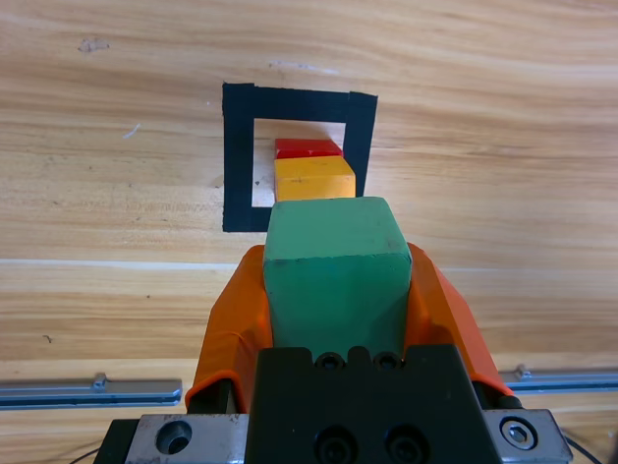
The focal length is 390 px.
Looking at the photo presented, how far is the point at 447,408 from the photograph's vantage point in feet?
0.21

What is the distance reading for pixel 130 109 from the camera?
247 mm

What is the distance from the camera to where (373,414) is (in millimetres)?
66

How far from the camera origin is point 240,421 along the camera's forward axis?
2.91 inches

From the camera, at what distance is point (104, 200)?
267 mm

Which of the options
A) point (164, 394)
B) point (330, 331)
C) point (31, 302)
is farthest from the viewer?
point (164, 394)

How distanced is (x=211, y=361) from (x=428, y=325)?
5.4cm

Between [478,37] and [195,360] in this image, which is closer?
[478,37]

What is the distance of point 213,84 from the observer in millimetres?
247

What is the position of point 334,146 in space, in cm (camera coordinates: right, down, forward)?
(1.6, -5.5, 24.9)

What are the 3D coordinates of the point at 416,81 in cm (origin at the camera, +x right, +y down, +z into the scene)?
(7.2, -10.2, 26.1)

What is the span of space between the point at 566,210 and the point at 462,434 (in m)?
0.32

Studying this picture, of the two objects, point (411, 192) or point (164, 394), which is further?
point (164, 394)

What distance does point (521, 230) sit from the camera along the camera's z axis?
1.041 feet

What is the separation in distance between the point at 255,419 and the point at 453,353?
0.04 meters

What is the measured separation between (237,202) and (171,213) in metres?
0.05

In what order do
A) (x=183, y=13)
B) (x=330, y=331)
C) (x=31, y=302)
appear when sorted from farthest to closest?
1. (x=31, y=302)
2. (x=183, y=13)
3. (x=330, y=331)

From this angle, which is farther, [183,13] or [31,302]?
[31,302]

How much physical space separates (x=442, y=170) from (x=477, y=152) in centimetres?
2.9

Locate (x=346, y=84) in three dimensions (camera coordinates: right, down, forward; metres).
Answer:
(0.025, -0.098, 0.256)

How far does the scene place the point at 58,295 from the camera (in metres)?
0.29

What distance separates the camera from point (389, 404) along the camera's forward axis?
0.221 feet
